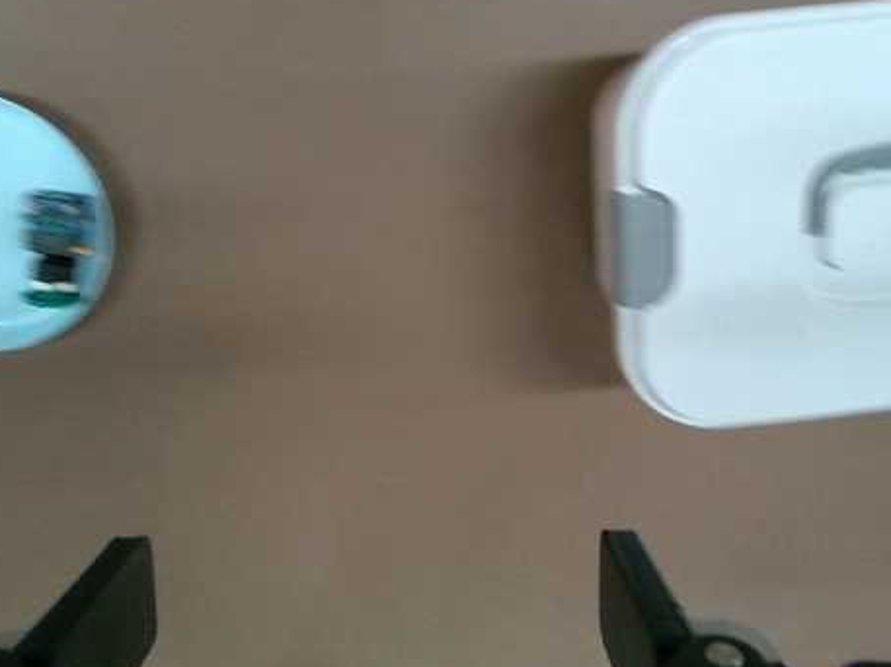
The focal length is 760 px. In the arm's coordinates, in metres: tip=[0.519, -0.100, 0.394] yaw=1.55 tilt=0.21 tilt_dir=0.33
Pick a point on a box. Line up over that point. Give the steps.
Box: pixel (831, 205)
Going straight down, the gripper lands at: (371, 190)
Gap right in the picture ≈ 0.256 m
Gap up in the picture ≈ 0.012 m
Picture right, in the arm's axes = (cos(yaw), sin(yaw)) = (cos(1.55), sin(1.55)) = (0.021, 1.000)
Picture up, in the arm's axes = (-sin(yaw), cos(yaw)) = (-1.000, 0.021)
Move = gap right × picture right + gap up × picture up = 0.256 × (0.021, 1.000) + 0.012 × (-1.000, 0.021) = (-0.007, 0.256) m
Goal = tip + move = (0.519, -0.100) + (-0.007, 0.256) = (0.512, 0.156) m
Length of the move = √((-0.007)² + 0.256²) = 0.256 m
Lined up already (within 0.02 m)? 0.256 ≥ 0.02, so no
